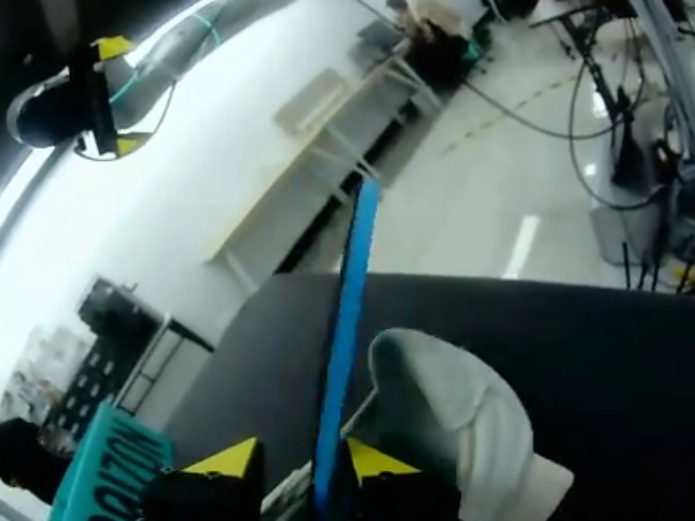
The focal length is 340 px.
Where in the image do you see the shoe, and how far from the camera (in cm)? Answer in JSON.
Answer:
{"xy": [455, 416], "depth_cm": 10.2}

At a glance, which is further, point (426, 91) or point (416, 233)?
point (426, 91)

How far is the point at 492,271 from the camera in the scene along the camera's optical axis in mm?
1370

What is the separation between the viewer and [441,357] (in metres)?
0.118

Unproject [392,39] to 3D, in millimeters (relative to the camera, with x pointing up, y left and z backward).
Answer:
(2754, -641, -3568)

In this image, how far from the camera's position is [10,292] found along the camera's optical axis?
1.822m

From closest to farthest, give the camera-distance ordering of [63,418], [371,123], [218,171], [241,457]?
[241,457]
[63,418]
[218,171]
[371,123]

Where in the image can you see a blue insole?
(342, 336)

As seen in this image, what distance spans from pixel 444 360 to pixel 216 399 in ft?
1.632

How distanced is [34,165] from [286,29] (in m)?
2.863

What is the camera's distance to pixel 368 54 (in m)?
3.518

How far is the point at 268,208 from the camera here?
3.032 meters

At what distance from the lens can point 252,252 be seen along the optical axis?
2946mm

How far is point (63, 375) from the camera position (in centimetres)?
189.9

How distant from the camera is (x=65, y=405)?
5.815 ft

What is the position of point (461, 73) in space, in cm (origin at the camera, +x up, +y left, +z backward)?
(228.0, -142.4, -351.5)

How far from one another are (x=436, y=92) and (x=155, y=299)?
3.636 metres

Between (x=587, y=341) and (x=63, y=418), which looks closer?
(x=587, y=341)

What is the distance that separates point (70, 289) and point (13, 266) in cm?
64.0
